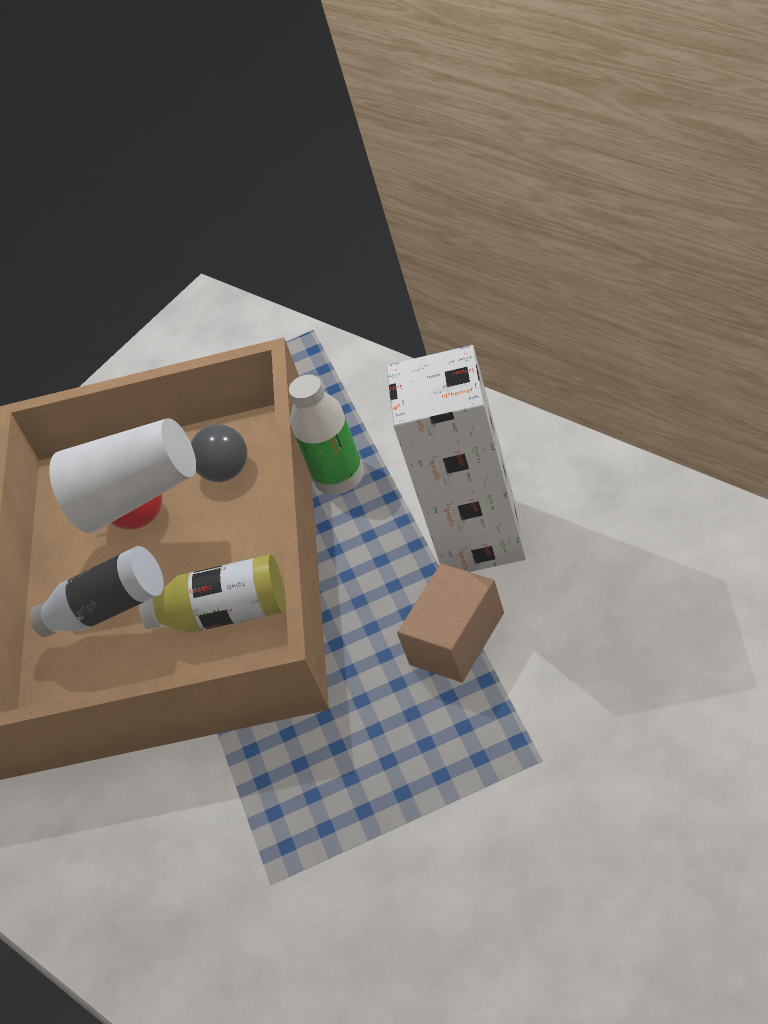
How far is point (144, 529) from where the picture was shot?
60.51 inches

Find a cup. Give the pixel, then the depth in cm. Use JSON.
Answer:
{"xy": [120, 472], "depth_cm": 141.2}

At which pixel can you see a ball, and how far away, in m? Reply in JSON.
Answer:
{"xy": [219, 452], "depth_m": 1.513}

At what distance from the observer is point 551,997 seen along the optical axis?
1.136 meters

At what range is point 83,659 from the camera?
56.95 inches

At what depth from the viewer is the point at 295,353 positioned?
1.658 meters

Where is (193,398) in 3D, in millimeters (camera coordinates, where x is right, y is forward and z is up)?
(-192, 1594, 115)

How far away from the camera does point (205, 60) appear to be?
12.124 feet

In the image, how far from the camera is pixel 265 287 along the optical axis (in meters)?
3.092

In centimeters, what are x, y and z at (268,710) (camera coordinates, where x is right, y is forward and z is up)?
(-9.8, 134.1, -16.9)

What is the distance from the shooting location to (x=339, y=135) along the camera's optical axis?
11.052 feet

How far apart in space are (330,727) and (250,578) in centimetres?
15.4

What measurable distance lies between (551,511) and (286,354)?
31.6 centimetres

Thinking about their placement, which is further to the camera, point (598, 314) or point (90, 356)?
point (90, 356)

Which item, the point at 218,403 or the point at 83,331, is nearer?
the point at 218,403

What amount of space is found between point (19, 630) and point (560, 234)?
769 millimetres

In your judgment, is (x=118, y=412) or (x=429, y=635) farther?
(x=118, y=412)

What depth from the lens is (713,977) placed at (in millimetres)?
1117

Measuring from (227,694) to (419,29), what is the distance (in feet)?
2.631
